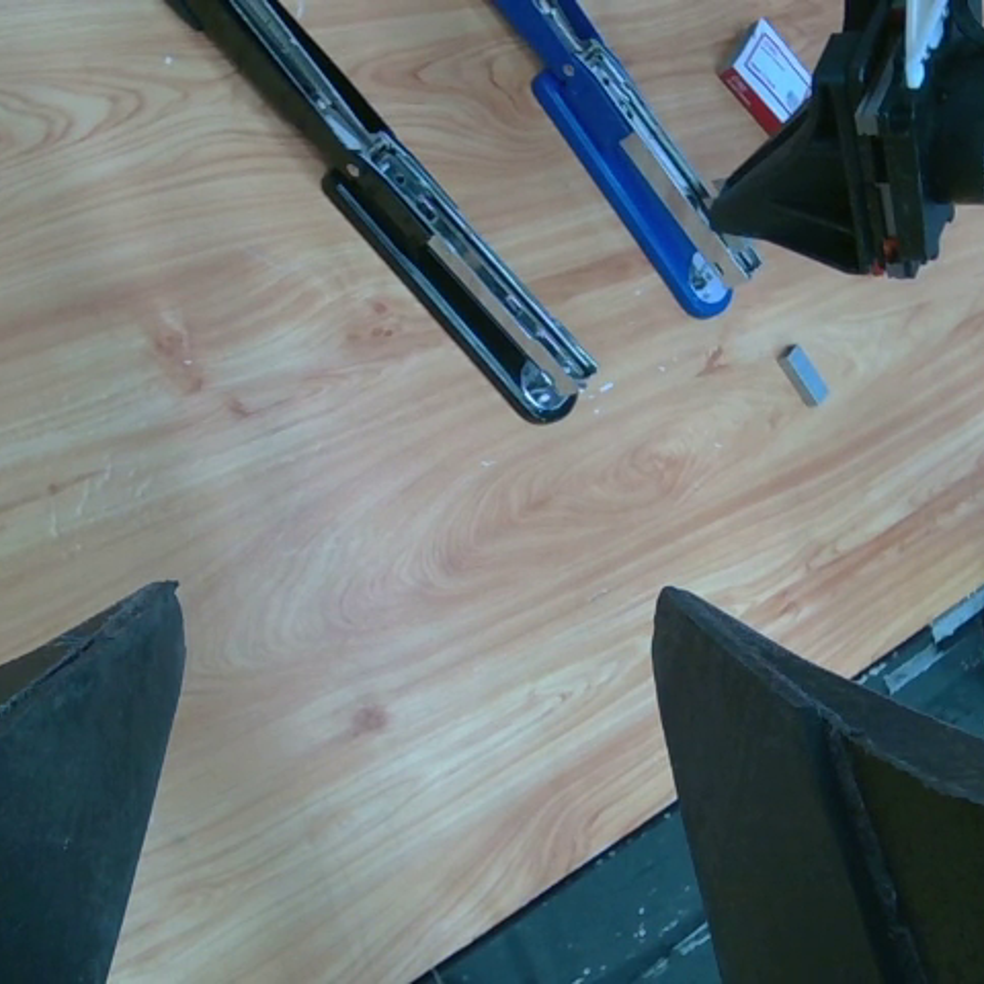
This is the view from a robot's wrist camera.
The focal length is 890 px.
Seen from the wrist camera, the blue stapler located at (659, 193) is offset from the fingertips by 11.7 centimeters to the right.
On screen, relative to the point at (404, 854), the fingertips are higher.
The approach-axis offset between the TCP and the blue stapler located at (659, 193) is 31.4 centimeters.
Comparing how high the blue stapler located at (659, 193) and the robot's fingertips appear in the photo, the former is higher.
